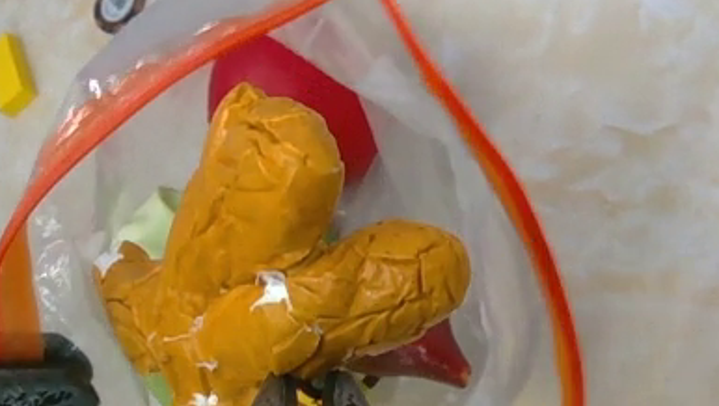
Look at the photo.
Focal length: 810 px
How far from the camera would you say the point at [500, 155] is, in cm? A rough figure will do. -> It's about 34 centimetres away.
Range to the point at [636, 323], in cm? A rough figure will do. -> The point at [636, 323] sits about 30 centimetres away.
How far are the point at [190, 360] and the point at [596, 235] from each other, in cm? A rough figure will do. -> My estimate is 21 centimetres.
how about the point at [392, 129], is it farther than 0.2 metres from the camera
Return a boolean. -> True
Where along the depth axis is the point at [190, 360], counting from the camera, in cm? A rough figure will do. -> Looks like 15 centimetres.
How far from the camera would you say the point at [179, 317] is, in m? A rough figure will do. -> Maybe 0.15 metres.
